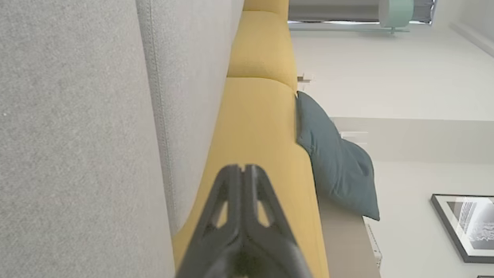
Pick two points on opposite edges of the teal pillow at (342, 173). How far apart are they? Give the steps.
True span ≈ 50.0 cm
Edge pixels: (311, 97), (360, 215)
Span in the image = √((360 - 311)² + (215 - 97)²) = 128 px
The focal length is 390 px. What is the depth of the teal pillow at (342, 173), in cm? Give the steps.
Depth = focal length × true span / span in the image = 390 × 50.0 / 128 = 152.3 cm
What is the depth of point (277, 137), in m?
1.300
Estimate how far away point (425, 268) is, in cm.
154.4
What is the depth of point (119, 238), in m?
0.321
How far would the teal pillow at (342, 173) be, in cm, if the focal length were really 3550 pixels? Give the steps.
Depth = focal length × true span / span in the image = 3550 × 50.0 / 128 = 1386.7 cm
